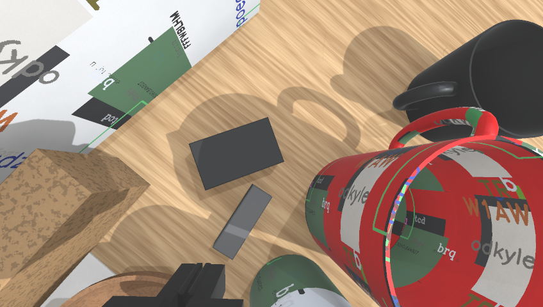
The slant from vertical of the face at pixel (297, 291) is 0 degrees.
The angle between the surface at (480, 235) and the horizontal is 90 degrees.
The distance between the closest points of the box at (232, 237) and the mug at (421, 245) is 3 cm.
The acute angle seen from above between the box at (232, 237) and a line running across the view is 57 degrees.
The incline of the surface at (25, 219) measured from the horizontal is 0 degrees.
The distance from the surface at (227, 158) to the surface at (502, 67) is 24 cm.
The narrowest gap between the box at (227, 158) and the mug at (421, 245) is 3 cm.
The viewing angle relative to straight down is 8 degrees.
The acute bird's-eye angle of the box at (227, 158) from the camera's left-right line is 20 degrees.
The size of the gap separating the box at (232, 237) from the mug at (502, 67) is 12 cm.
